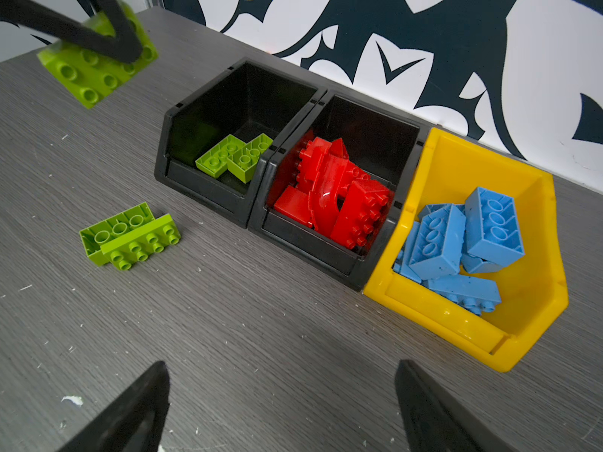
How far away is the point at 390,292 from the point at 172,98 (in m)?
0.425

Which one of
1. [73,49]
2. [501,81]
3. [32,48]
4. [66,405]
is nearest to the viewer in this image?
[73,49]

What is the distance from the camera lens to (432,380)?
3.16 inches

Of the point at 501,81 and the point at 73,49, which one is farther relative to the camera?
the point at 501,81

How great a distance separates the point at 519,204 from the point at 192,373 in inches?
13.11

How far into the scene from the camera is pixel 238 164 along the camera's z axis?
30.1cm

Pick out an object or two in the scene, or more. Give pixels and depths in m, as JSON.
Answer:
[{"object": "table", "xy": [253, 332], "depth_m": 0.223}, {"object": "yellow bin", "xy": [448, 317], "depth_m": 0.203}, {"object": "brick", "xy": [96, 74], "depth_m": 0.148}]

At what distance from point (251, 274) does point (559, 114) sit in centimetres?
46.8

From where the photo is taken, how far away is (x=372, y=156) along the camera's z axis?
0.325 metres

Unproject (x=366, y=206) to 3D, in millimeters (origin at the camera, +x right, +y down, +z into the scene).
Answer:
(57, -16, 228)

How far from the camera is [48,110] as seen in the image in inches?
14.25

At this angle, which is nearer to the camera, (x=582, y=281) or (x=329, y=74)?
(x=582, y=281)

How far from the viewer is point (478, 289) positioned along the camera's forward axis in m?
0.224

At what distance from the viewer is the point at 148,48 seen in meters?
0.165

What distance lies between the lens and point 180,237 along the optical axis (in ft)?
0.853

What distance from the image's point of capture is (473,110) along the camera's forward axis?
1.367 feet

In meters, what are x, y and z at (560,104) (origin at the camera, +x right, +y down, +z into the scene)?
(0.355, -0.155, 0.366)

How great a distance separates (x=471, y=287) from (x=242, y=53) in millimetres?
551
